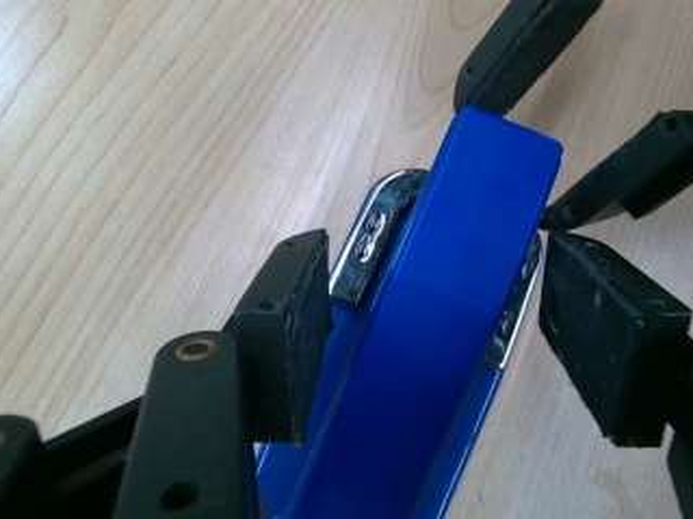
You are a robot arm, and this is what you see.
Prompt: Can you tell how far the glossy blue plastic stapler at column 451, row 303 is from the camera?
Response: 3.5 inches

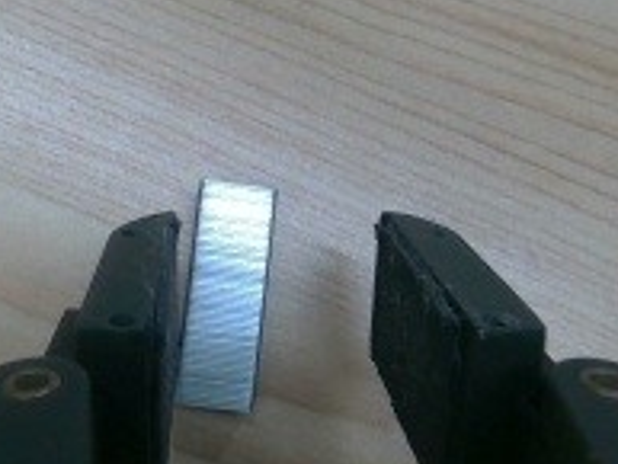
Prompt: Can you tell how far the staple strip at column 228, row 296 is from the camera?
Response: 3.7 inches

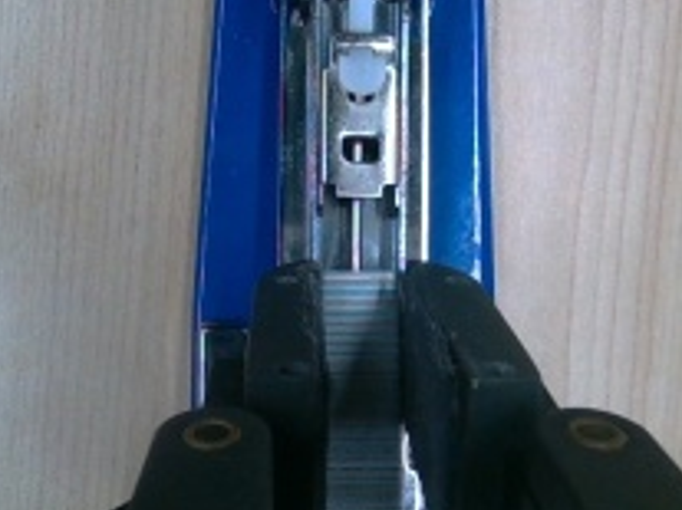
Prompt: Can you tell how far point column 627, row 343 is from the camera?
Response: 5.8 inches

